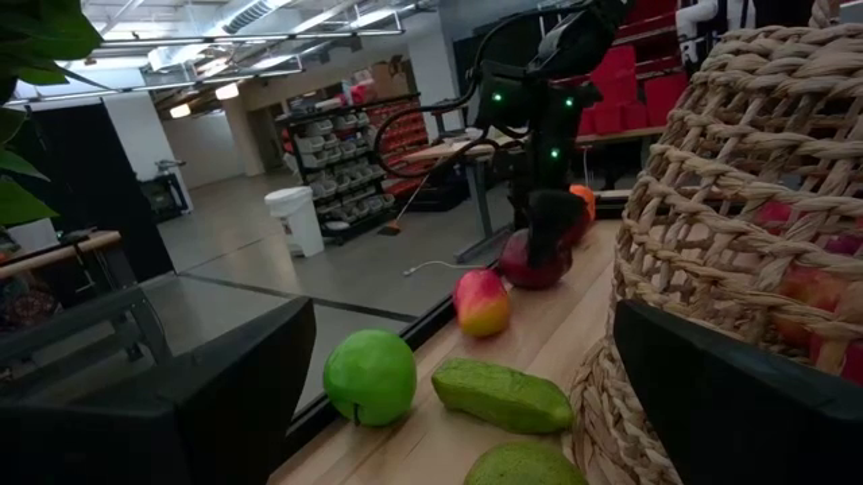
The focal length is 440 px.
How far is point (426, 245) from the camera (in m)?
3.564
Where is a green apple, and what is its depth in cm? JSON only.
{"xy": [370, 369], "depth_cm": 37.1}
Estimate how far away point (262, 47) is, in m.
5.337
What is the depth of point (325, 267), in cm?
354.4
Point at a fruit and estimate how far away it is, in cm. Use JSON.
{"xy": [514, 399], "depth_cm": 33.8}
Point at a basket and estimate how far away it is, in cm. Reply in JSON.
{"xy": [757, 150], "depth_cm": 18.6}
